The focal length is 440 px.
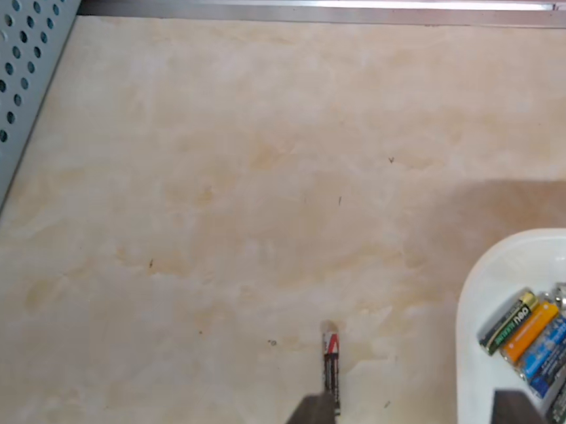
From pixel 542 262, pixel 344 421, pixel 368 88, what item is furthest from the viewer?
pixel 368 88

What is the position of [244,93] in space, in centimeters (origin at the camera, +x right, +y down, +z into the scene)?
(-2.8, -9.4, 38.4)

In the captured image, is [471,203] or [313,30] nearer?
[471,203]

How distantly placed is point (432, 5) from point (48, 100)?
346 millimetres

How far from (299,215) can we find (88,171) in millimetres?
167

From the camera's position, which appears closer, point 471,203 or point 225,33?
point 471,203

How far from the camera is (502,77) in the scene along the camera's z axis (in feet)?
1.07

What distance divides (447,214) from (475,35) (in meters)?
0.17

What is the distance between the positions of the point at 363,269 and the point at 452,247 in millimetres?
62

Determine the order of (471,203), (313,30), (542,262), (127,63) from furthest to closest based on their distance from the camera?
(127,63) → (313,30) → (471,203) → (542,262)

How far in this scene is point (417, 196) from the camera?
0.31 metres

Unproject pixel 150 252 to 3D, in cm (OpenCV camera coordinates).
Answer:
(-8.4, 2.4, 34.4)

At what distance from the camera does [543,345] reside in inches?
9.27

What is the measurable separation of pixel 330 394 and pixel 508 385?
0.10 metres

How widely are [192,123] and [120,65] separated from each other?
0.10 metres

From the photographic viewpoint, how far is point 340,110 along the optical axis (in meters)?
0.35

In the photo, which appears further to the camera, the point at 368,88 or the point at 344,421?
the point at 368,88

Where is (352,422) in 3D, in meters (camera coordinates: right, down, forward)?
(0.042, 0.112, 0.263)

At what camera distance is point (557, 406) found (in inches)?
8.84

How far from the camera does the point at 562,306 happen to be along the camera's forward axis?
0.24 m

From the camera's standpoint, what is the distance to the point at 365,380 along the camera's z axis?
27.0 cm

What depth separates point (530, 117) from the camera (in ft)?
1.01

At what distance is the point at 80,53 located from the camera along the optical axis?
0.44 metres
